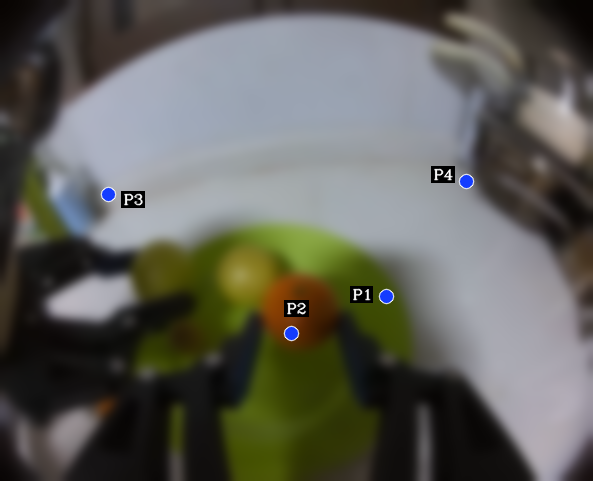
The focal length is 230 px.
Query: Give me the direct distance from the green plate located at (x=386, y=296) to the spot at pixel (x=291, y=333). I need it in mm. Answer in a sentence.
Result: It's about 91 millimetres.
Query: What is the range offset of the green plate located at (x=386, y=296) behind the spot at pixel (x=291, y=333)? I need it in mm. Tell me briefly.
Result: Around 59 millimetres, I think.
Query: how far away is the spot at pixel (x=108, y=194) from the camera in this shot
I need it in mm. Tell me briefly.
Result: Around 313 millimetres.
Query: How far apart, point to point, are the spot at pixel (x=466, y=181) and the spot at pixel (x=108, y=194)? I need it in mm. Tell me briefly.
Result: About 657 millimetres.
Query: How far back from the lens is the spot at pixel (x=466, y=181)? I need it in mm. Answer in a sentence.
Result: The depth is 303 millimetres.
